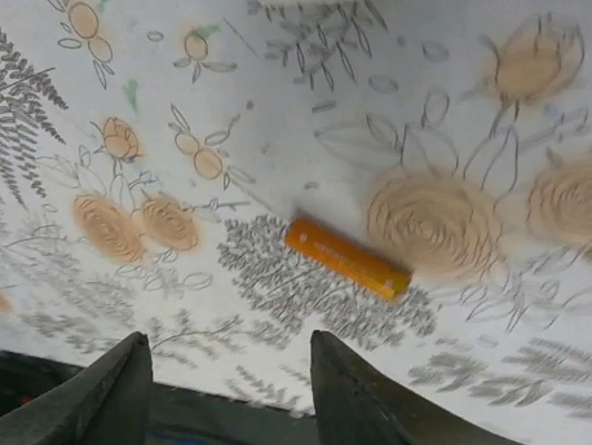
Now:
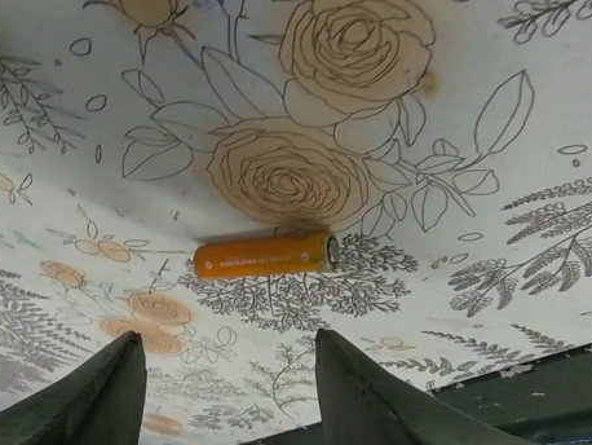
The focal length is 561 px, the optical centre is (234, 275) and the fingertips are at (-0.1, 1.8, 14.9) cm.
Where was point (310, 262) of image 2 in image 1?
[389, 290]
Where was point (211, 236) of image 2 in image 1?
[313, 216]
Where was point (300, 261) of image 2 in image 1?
[381, 284]
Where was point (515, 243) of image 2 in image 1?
[506, 362]
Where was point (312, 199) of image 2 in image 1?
[429, 253]
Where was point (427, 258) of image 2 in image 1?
[442, 334]
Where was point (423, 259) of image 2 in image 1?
[438, 333]
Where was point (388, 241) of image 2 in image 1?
[435, 309]
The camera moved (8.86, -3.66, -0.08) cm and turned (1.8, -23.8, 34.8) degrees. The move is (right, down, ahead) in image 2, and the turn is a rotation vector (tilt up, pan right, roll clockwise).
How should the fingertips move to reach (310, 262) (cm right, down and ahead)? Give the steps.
Same point in image 1: (389, 290)
Lens distortion: small
Without the rotation = (389, 290) rotated by (-1.8, 23.8, -34.8) degrees = (654, 120)
Disparity in x = 654 - 310 = 344 px
Pixels from centre = 654 - 234 = 420 px
Depth = (focal length × move right - pixels from centre × move ahead) / disparity = (561 × 8.86 - 420 × (-0.08)) / 344 = (4970.46 - (-33.6)) / 344 = 5004.06 / 344 = 14.5 cm
Right of the camera = (x - centre x) × depth / focal length = (310 - 234) × 14.5 / 561 = 2.0 cm
Down from the camera = (y - centre y) × depth / focal length = (262 - 275) × 14.5 / 561 = -0.3 cm
Offset = (right, down, depth) - fingertips = (2.0, -0.3, 14.5) - (-0.1, 1.8, 14.9) = (2.1, -2.1, -0.4) cm
Would closing now pinch that exact spot? maybe
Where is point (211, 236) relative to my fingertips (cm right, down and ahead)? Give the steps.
Same point in image 1: (313, 216)
Lens distortion: small
Without the rotation = (313, 216) rotated by (-1.8, 23.8, -34.8) degrees = (511, 111)
Disparity in x = 511 - 211 = 300 px
Pixels from centre = 511 - 234 = 277 px
Depth = (focal length × move right - pixels from centre × move ahead) / disparity = (561 × 8.86 - 277 × (-0.08)) / 300 = (4970.46 - (-22.16)) / 300 = 4992.62 / 300 = 16.6 cm
Right of the camera = (x - centre x) × depth / focal length = (211 - 234) × 16.6 / 561 = -0.7 cm
Down from the camera = (y - centre y) × depth / focal length = (236 - 275) × 16.6 / 561 = -1.2 cm
Offset = (right, down, depth) - fingertips = (-0.7, -1.2, 16.6) - (-0.1, 1.8, 14.9) = (-0.6, -3.0, 1.7) cm
Would closing now pinch that exact spot? no
